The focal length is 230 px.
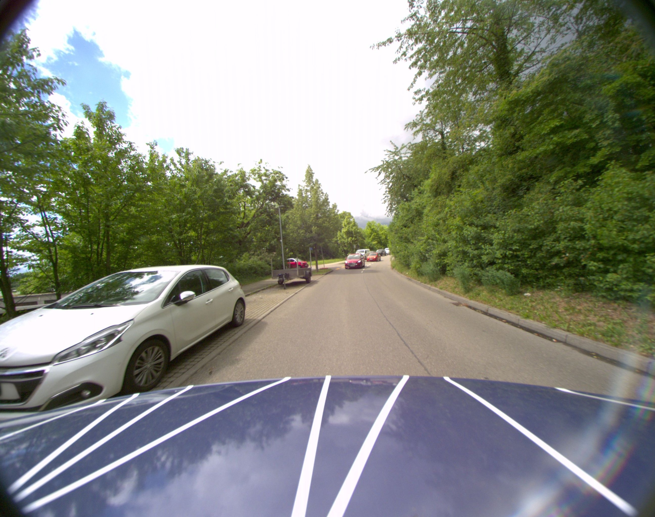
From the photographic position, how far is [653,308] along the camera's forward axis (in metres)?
3.34

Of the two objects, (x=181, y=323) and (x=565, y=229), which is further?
(x=565, y=229)

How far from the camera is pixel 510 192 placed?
7.09m

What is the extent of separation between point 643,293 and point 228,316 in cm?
720

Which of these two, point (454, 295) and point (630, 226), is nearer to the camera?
point (630, 226)

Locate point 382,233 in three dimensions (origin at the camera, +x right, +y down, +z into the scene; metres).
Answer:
(16.96, -8.71, 72.44)

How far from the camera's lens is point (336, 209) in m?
19.8

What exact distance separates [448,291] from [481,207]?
321cm

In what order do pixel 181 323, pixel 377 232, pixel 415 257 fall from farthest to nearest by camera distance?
1. pixel 377 232
2. pixel 415 257
3. pixel 181 323

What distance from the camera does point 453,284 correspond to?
357 inches

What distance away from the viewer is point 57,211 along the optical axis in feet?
25.3

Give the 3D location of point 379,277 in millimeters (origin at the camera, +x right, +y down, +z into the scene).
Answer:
(3849, 1218, 17330)

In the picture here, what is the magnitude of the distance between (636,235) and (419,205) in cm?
1296

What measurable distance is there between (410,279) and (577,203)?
31.0 feet

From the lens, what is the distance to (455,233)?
25.0ft

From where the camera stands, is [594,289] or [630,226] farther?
[594,289]

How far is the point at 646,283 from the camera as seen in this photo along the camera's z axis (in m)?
3.42

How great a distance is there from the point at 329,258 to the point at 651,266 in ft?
145

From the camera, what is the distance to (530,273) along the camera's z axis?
234 inches

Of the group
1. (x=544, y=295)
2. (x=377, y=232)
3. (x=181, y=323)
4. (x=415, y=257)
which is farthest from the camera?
(x=377, y=232)

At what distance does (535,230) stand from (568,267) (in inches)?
38.2

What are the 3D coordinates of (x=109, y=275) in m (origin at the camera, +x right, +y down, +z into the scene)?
(-7.22, 0.46, 7.58)

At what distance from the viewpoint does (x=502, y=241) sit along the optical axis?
232 inches
